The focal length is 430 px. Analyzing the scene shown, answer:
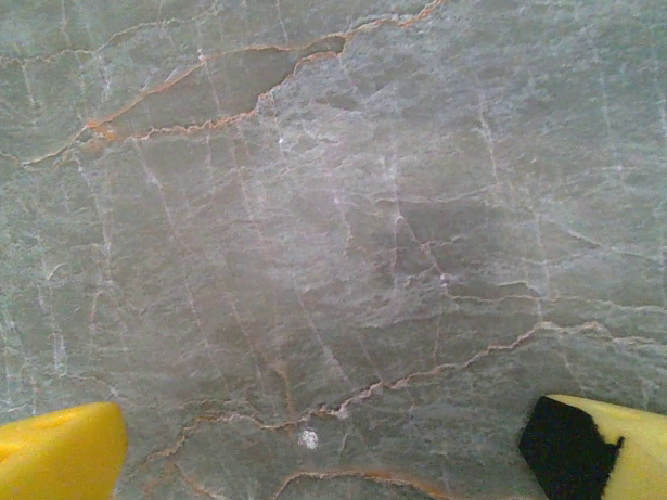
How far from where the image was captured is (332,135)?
0.102 m

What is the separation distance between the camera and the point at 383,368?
3.87 inches

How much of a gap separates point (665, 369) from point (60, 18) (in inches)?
6.82

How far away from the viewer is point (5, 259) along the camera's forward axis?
0.401ft

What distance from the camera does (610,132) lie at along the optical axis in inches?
3.50

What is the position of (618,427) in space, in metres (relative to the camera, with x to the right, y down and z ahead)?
(0.048, 0.030, 0.072)

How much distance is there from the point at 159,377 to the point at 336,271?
0.182 ft

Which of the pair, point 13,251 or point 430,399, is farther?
point 13,251

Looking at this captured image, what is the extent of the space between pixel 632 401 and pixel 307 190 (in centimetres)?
8.3

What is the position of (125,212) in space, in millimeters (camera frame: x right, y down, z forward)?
(-56, -10, 114)

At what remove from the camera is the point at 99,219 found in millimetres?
115

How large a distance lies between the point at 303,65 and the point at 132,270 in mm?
69

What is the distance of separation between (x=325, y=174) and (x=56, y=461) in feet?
0.254

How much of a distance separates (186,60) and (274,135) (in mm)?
33

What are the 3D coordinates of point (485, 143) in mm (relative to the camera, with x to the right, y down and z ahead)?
(33, -23, 94)

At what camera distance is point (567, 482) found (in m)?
0.085

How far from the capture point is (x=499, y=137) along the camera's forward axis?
0.094 meters

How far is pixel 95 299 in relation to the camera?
11.5 cm

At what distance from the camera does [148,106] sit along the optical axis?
113mm

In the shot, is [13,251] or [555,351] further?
[13,251]

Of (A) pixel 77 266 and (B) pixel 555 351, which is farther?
(A) pixel 77 266
